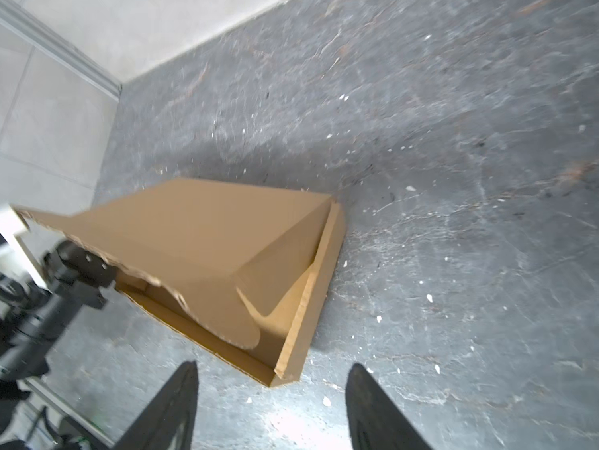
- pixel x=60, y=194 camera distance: 62.2 centimeters
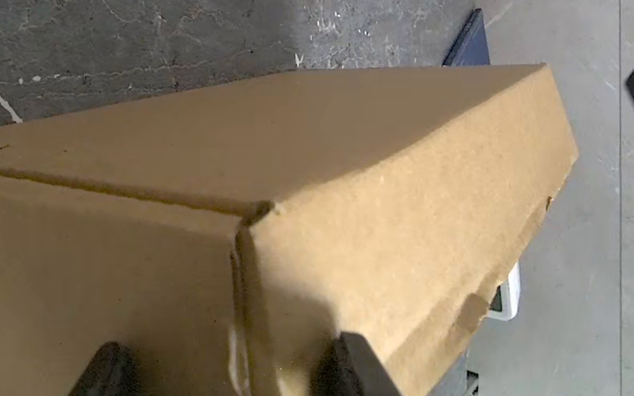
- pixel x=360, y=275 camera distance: 10.9 centimeters
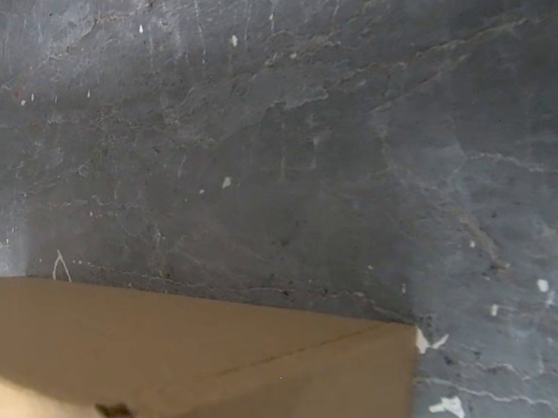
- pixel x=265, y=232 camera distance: 24.4 centimeters
